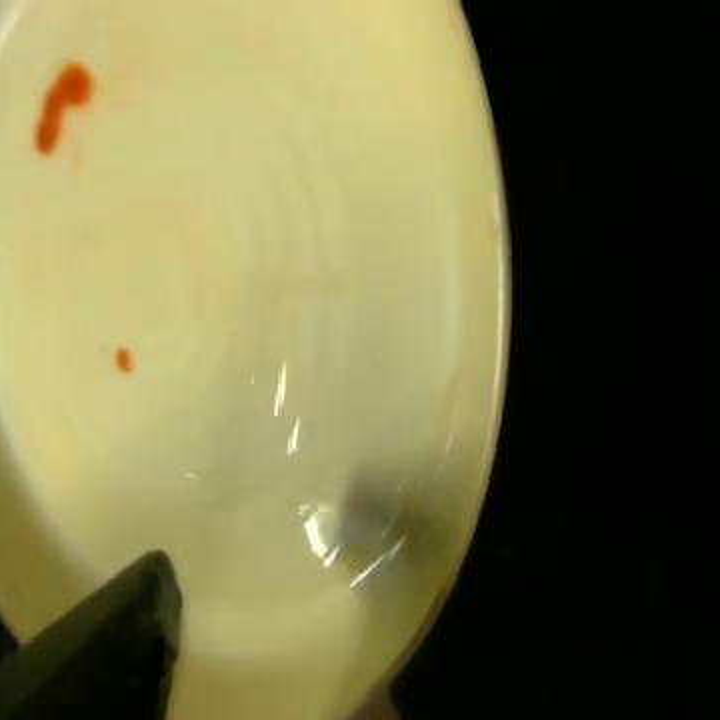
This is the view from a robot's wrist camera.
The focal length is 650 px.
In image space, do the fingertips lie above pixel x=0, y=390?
No.

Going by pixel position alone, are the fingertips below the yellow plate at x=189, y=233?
Yes.

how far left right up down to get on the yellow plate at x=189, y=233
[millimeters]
Left 38 millimeters, up 40 millimeters.

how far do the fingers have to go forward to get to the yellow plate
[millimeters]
56 millimeters.

